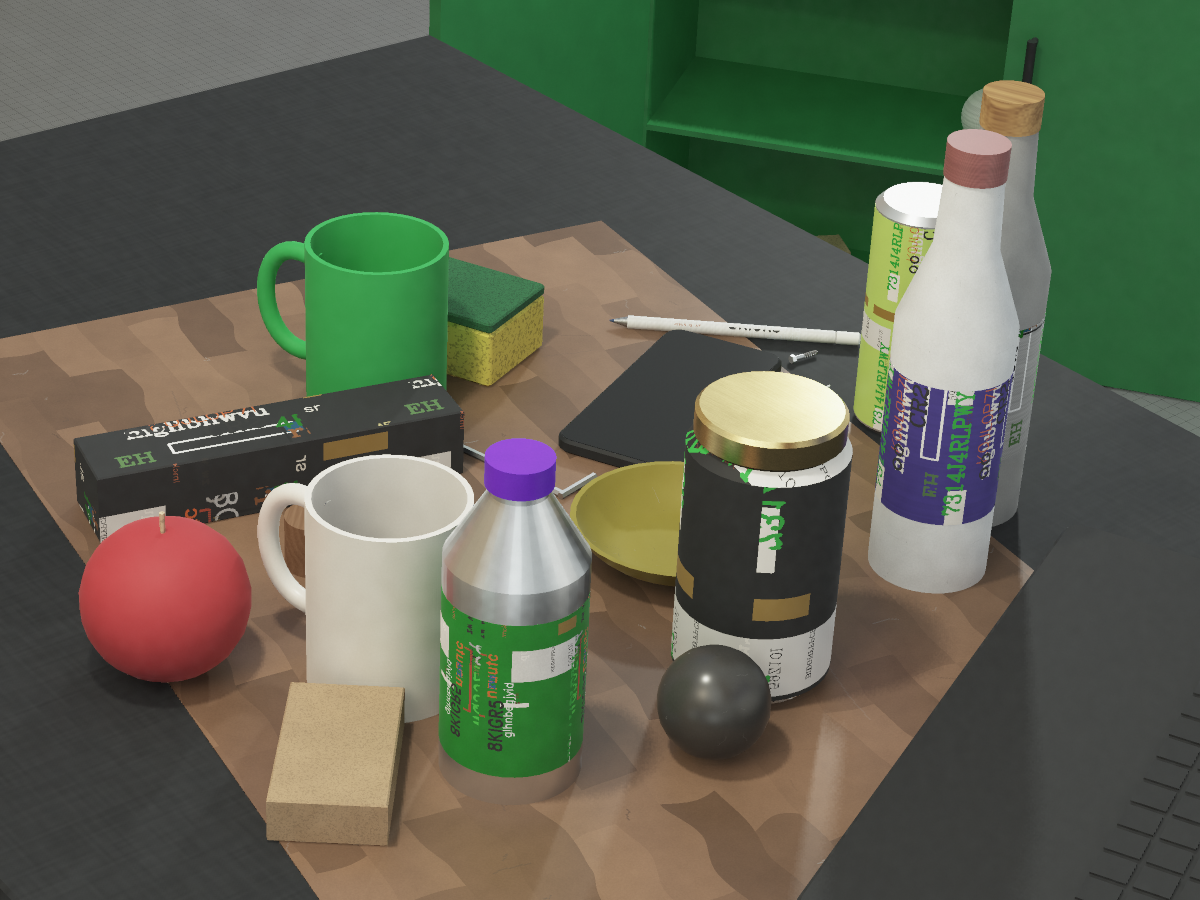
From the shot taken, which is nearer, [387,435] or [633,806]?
[633,806]

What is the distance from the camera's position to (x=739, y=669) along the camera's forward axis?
1.177m

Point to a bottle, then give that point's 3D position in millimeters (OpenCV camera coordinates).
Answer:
[514,635], at (-36, 78, 1120)

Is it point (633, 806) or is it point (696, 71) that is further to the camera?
point (696, 71)

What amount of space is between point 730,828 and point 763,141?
6.519 feet

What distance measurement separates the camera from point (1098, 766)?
46.84 inches

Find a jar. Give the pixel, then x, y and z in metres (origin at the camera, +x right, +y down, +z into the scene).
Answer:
(764, 525), at (0.073, 0.034, 1.183)

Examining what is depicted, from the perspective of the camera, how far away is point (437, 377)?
1.436 metres

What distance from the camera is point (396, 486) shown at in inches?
48.61

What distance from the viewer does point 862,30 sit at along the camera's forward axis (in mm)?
3214

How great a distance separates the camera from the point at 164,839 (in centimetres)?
113.5

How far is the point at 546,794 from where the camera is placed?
3.832 feet

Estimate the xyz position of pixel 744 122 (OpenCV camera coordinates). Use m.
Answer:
(0.169, -0.383, 3.117)

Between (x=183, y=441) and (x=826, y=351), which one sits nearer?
(x=183, y=441)

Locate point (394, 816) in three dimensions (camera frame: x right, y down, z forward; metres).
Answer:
(-0.089, 0.159, 1.155)

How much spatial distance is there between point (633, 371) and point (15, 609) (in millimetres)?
390

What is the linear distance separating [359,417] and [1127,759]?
43.4 centimetres

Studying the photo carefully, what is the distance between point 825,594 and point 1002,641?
0.108 metres

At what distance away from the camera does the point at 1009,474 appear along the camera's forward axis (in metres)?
1.375
